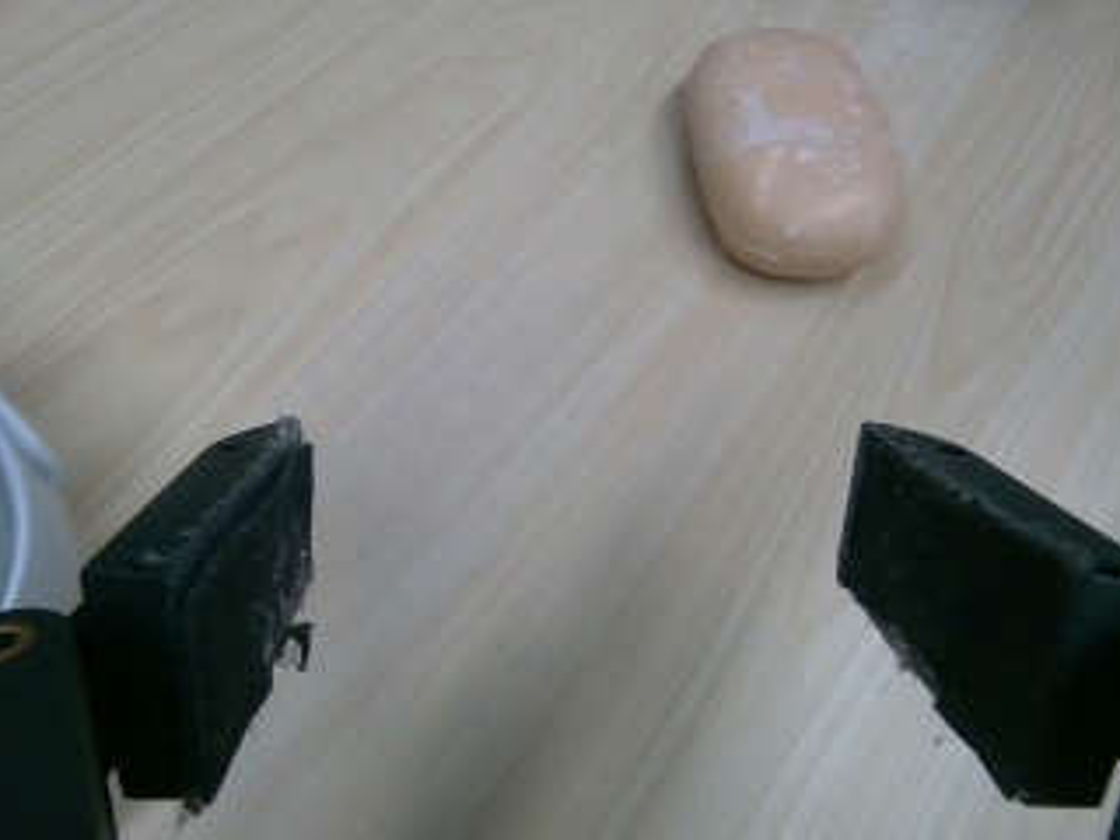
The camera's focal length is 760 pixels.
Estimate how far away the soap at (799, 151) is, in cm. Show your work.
Actual size: about 5.7 cm
Edges: (699, 180), (891, 126)
Apparent size = sqrt((891 - 699)^2 + (180 - 126)^2) = 199 px
Distance from the camera = focal length * actual size / apparent size = 760 * 5.7 / 199 = 21.8 cm
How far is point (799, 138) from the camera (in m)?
0.206
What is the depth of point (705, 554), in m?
0.181
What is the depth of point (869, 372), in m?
0.205
